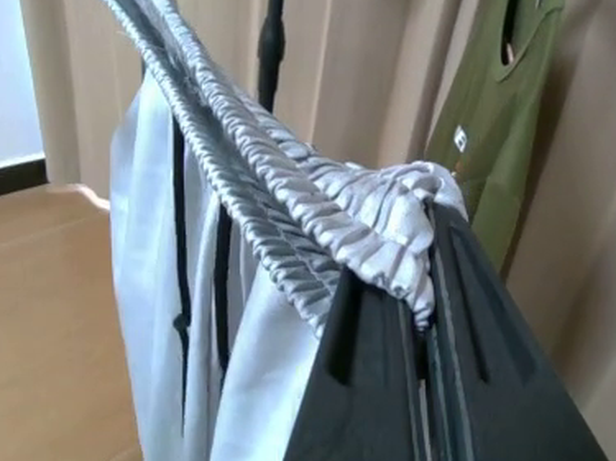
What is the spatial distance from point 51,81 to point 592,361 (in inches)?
52.48

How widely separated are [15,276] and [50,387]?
38.9cm

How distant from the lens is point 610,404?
0.79 m

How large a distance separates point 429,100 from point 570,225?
27.8 cm

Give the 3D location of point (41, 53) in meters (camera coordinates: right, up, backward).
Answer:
(-0.619, 0.418, -1.343)

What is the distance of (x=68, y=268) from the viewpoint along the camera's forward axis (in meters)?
1.45

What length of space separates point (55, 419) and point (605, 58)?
1134 millimetres

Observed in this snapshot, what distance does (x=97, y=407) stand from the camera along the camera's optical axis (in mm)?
1116

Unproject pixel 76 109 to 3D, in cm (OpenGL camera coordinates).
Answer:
(-54.8, 29.1, -135.9)

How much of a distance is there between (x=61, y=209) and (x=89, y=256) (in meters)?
0.25

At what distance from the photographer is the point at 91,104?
1.30 metres

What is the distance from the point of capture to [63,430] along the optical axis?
3.518 ft

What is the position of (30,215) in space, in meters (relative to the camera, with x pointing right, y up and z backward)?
(-0.777, 0.040, -1.610)

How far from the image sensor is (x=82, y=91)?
1304mm

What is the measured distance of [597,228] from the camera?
694 mm

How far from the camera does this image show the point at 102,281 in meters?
1.42

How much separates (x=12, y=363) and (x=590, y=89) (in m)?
1.22

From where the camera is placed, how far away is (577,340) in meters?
0.78
